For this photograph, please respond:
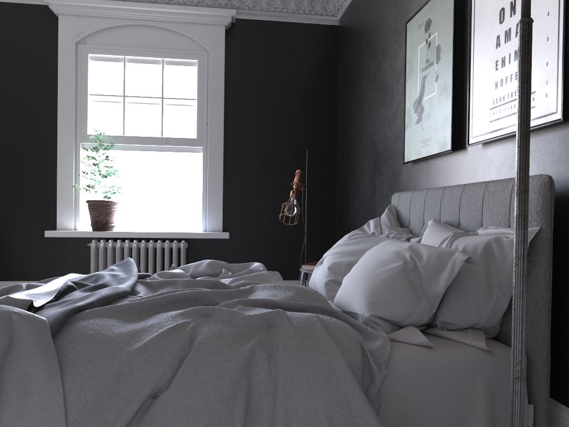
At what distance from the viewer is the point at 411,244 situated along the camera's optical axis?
229 centimetres

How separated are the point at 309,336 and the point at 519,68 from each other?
3.91ft

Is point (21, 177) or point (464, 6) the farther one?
point (21, 177)

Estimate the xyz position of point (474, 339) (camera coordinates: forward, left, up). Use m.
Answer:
(2.06, -0.79, -0.48)

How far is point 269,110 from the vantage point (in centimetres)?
595

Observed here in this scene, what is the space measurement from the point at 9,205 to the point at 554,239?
549 cm

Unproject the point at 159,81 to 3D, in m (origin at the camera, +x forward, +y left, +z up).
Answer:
(5.69, 1.44, 1.64)

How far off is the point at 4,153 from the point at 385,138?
4.23 metres

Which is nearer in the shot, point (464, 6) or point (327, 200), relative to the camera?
point (464, 6)

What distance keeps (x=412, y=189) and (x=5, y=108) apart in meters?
4.61

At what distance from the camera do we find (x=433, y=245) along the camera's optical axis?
248 centimetres

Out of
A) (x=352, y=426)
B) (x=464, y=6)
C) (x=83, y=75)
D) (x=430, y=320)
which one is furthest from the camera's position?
(x=83, y=75)

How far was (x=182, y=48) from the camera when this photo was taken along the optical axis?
5712 millimetres

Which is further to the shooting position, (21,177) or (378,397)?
(21,177)

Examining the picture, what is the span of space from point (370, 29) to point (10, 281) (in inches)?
187

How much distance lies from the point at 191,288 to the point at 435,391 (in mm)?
1380

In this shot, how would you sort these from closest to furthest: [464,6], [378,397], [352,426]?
[352,426], [378,397], [464,6]

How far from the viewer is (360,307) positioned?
224 cm

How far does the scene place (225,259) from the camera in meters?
5.91

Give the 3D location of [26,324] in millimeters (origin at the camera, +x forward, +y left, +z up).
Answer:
(1725, 902, -356)

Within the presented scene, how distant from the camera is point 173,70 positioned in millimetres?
5710

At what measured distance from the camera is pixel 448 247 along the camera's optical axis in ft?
7.65

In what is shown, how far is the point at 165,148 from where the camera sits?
18.8 ft
